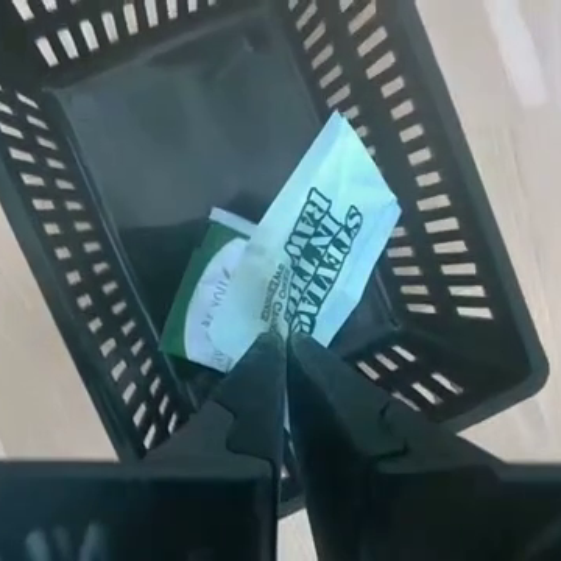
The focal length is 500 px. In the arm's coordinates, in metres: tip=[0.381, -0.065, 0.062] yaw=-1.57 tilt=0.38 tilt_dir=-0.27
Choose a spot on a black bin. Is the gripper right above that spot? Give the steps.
Black bin: at (437, 234)
Where the gripper would land: (232, 335)
Gap right in the picture: about 0.057 m
Gap up in the picture: about 0.034 m
Picture right, in the arm's axes = (cos(yaw), sin(yaw)) = (cos(-1.57), sin(-1.57)) = (0.001, -1.000)
Picture up, in the arm's axes = (-sin(yaw), cos(yaw)) = (1.000, 0.001)
Move = gap right * picture right + gap up * picture up = 0.057 * (0.001, -1.000) + 0.034 * (1.000, 0.001) = (0.034, -0.057) m
New position = tip + move = (0.381, -0.065) + (0.034, -0.057) = (0.415, -0.122) m
Distance to move = sqrt(0.034^2 + (-0.057)^2) = 0.066 m
Lined up (within 0.02 m)? 0.066 >= 0.02, so no
